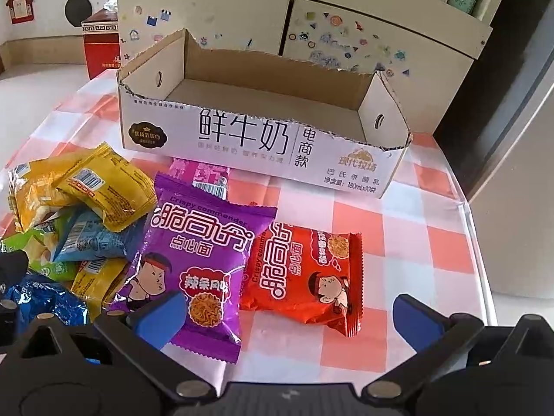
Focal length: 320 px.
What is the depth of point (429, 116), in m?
0.453
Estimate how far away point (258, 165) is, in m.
0.310
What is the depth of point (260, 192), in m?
0.317
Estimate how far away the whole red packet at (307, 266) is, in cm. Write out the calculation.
Actual size ≈ 7.6 cm
Edges: (299, 322), (313, 229)
Apparent size = √((313 − 299)² + (322 − 229)²) = 94 px
Depth = focal length × actual size / apparent size = 320 × 7.6 / 94 = 25.9 cm
